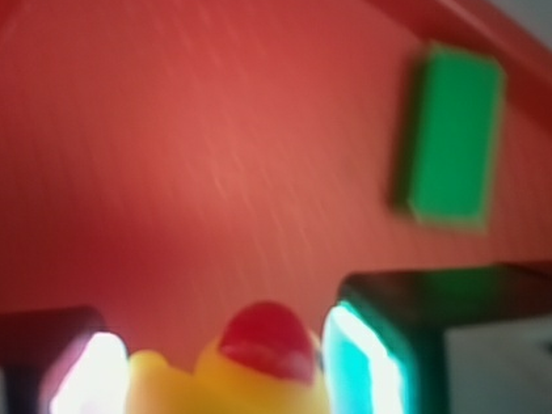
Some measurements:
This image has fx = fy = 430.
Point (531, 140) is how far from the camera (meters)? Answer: approximately 0.17m
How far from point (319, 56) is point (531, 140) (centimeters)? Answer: approximately 9cm
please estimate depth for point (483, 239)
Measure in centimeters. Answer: approximately 17cm
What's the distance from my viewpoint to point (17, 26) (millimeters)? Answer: approximately 127mm
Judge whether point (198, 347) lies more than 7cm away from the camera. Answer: yes
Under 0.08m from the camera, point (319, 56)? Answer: no
